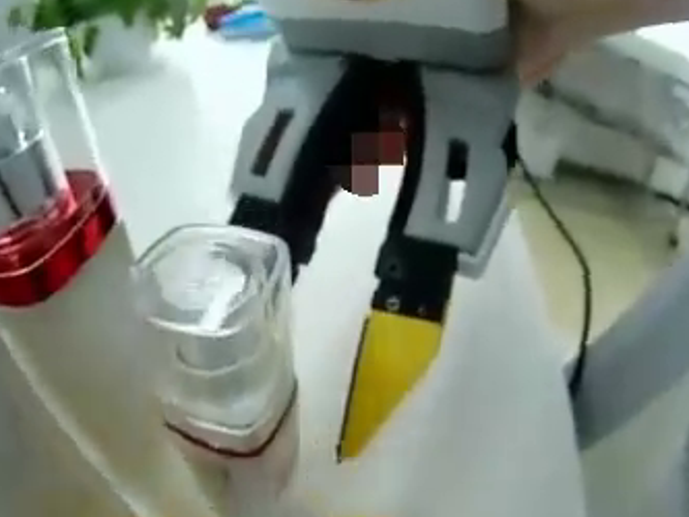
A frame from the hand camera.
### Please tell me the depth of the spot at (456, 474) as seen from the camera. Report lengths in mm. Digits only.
170

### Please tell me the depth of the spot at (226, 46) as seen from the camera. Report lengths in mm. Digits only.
884

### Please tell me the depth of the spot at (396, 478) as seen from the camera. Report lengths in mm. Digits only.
167

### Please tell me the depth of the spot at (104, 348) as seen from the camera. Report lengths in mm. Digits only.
90

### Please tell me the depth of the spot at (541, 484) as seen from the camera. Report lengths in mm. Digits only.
166

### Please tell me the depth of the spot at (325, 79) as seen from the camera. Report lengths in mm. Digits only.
147

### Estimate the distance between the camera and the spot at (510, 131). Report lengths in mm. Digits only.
130

